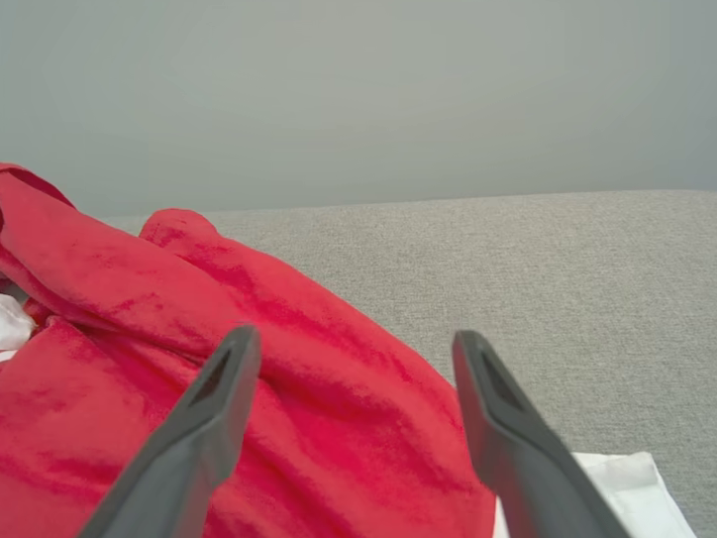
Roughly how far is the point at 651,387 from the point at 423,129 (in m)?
0.43

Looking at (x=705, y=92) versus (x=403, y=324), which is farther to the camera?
(x=705, y=92)

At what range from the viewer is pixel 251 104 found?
59.3cm

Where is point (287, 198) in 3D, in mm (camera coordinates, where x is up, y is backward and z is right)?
(95, -664, -97)

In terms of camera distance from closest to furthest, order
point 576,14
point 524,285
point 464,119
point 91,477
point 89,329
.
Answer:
point 91,477
point 89,329
point 524,285
point 576,14
point 464,119

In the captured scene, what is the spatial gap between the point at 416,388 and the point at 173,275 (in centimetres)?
14.6

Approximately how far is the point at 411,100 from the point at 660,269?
0.35 metres

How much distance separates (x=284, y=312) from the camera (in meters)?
0.28

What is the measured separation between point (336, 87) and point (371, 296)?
34.9 centimetres

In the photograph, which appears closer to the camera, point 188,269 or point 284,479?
point 284,479

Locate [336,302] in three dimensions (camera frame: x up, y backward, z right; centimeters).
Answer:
(-2.0, -28.0, -1.3)

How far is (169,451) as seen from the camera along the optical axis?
70mm

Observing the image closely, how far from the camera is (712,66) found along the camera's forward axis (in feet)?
1.79

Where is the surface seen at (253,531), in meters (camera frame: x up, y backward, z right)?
(-0.093, -0.165, -0.037)

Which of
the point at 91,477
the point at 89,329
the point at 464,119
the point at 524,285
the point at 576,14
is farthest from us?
the point at 464,119

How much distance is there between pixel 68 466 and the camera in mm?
190

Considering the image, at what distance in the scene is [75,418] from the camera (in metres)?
0.20

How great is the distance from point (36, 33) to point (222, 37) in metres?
0.22

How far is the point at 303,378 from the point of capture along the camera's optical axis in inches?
8.83

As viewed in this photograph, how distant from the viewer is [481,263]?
34.1cm

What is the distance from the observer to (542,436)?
3.09 inches

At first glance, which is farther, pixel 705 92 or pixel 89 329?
pixel 705 92

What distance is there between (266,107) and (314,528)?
1.691 ft
